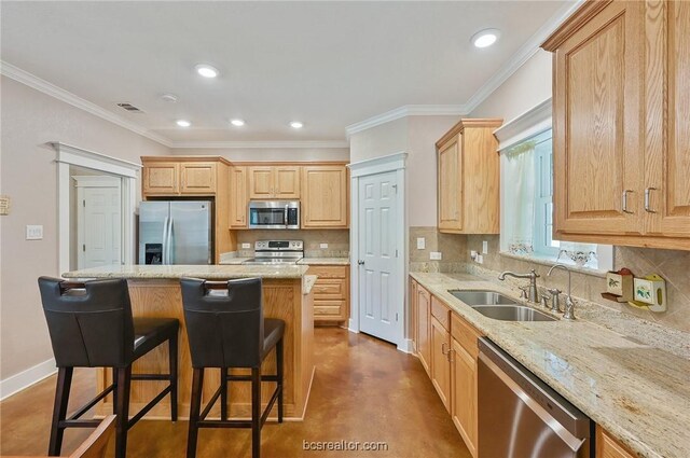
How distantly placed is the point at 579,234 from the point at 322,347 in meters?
2.82

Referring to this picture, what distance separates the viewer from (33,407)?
2.26 metres

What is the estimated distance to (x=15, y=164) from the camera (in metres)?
2.50

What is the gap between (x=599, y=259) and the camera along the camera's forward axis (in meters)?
1.57

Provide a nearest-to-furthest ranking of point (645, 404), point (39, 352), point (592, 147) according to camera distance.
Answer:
point (645, 404), point (592, 147), point (39, 352)

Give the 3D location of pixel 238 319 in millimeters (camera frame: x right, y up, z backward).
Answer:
(-597, -509, -1632)

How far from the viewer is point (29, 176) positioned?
2605 millimetres

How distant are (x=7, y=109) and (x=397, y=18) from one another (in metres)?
3.26

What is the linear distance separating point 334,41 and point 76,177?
4.18m

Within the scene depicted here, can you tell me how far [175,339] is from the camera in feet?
6.67

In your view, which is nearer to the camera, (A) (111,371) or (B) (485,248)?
(A) (111,371)

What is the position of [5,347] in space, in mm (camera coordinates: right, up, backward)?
(-2834, -991, -2426)

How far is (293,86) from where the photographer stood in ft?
9.22

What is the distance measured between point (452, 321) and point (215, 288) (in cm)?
151

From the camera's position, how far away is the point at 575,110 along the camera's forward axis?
1.30 metres

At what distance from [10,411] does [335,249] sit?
11.8 ft

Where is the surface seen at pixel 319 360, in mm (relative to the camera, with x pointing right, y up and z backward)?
(-268, -1389, -3064)

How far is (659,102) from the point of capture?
96 cm

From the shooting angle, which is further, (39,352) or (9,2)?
(39,352)

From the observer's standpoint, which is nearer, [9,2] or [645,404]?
[645,404]

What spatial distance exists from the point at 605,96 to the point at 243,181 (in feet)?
13.7

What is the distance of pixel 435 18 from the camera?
1882 millimetres

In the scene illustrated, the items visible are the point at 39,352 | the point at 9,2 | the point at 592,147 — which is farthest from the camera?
the point at 39,352
